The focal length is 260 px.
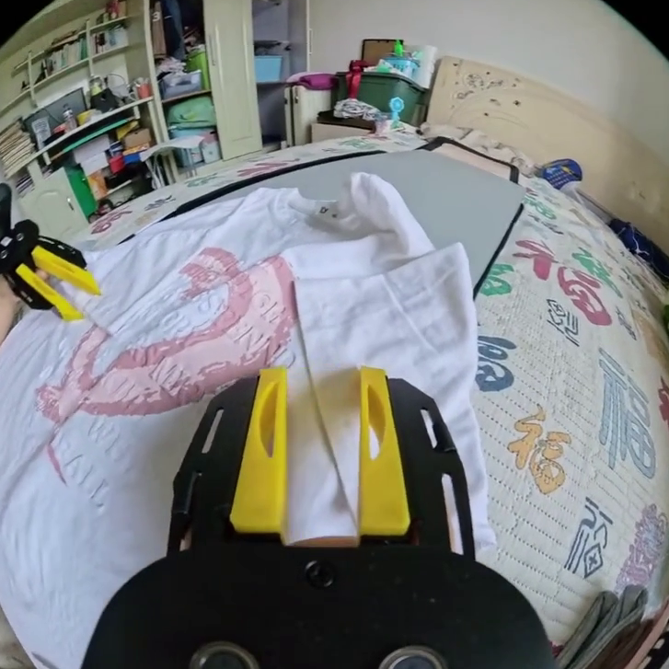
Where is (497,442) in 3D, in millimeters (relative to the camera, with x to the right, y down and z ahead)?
(196, 120, 258)

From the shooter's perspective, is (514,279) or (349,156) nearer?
(514,279)

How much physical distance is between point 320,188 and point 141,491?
80.3cm

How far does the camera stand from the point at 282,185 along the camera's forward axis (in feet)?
2.40

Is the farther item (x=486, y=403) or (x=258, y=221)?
(x=258, y=221)

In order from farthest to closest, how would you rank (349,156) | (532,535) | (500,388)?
(349,156), (500,388), (532,535)

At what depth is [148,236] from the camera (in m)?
0.52

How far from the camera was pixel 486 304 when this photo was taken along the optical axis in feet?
1.35

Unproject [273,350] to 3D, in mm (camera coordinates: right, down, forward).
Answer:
(-72, 17, 304)

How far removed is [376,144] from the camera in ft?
4.61

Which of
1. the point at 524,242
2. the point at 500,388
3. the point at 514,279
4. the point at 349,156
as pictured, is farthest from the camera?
the point at 349,156

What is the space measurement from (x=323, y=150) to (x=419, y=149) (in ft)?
2.12

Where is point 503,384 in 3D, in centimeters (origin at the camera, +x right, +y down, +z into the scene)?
(23.2, 6.0, 30.9)

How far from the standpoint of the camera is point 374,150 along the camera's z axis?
1.22m

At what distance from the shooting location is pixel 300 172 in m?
0.84

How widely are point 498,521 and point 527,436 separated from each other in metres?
0.12

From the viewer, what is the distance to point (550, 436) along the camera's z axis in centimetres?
26.0

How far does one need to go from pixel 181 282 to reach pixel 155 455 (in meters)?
0.30

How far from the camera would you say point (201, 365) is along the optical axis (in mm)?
278

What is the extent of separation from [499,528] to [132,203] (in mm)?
1391

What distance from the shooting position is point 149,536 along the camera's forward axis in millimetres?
164

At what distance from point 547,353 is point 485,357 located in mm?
141

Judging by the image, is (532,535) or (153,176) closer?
(532,535)
